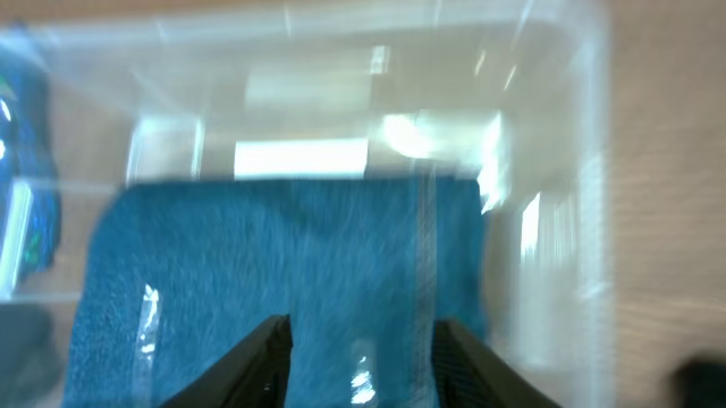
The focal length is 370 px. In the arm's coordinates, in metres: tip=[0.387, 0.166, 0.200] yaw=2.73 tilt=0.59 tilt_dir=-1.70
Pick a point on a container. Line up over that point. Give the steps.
Container: pixel (366, 90)
Where the gripper would land: (408, 279)
Offset right in the image ~ -0.027 m
Offset up in the image ~ 0.144 m
Image right, in the arm's axes = (cos(yaw), sin(yaw)) = (cos(2.73), sin(2.73)) = (-0.916, 0.400)
Image up, in the arm's axes = (-sin(yaw), cos(yaw)) = (-0.400, -0.916)
Move = offset right * image right + offset up * image up = -0.027 * (-0.916, 0.400) + 0.144 * (-0.400, -0.916) = (-0.033, -0.143) m
Target = tip + move = (0.387, 0.166) + (-0.033, -0.143) = (0.354, 0.023) m
Length of the move = sqrt((-0.033)**2 + (-0.143)**2) = 0.147 m
Lined up to begin with (within 0.02 m)? 0.147 >= 0.02, so no
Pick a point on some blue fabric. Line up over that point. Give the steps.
Blue fabric: pixel (255, 249)
Where the gripper would land: (408, 279)
Offset right in the image ~ -0.095 m
Offset up in the image ~ 0.023 m
Image right, in the arm's axes = (cos(yaw), sin(yaw)) = (cos(2.73), sin(2.73)) = (-0.916, 0.400)
Image up, in the arm's axes = (-sin(yaw), cos(yaw)) = (-0.400, -0.916)
Move = offset right * image right + offset up * image up = -0.095 * (-0.916, 0.400) + 0.023 * (-0.400, -0.916) = (0.078, -0.059) m
Target = tip + move = (0.387, 0.166) + (0.078, -0.059) = (0.465, 0.107) m
Length of the move = sqrt(0.078**2 + (-0.059)**2) = 0.098 m
Lined up to begin with (within 0.02 m)? 0.098 >= 0.02, so no
